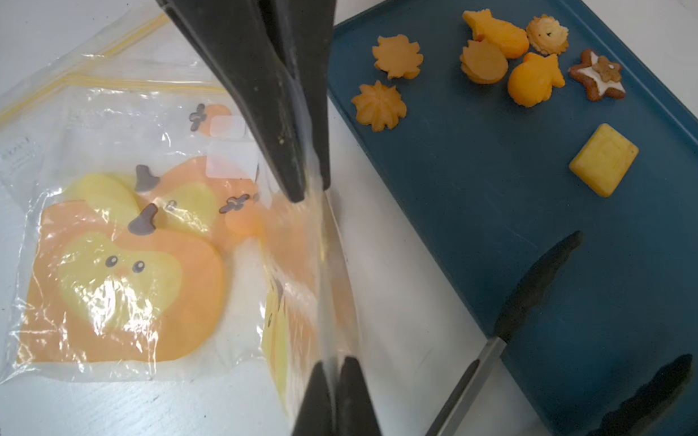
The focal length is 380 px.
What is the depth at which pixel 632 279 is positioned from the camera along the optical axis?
309 millimetres

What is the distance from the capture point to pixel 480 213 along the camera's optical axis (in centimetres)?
30.5

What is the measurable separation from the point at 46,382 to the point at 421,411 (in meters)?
0.240

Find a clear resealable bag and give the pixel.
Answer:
(307,269)

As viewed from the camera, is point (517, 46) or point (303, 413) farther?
point (517, 46)

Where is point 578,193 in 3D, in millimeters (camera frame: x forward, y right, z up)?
(321, 186, 21)

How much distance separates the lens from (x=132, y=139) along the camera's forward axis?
0.287 metres

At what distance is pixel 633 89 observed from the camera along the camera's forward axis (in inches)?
14.12

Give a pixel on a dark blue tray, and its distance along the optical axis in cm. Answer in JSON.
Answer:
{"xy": [659, 280], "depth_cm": 31.2}

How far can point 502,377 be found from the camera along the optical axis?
11.11 inches

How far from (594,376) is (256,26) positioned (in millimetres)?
310

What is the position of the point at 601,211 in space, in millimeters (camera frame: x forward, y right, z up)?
(320, 203, 7)

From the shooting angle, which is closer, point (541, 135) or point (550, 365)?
point (550, 365)

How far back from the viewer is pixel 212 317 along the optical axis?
0.262 m

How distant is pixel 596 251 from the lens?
0.311 m

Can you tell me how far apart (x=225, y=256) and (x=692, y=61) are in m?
0.480

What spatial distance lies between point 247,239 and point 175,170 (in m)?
0.077

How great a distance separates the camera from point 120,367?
24.9 cm

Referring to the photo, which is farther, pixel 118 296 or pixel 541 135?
pixel 541 135
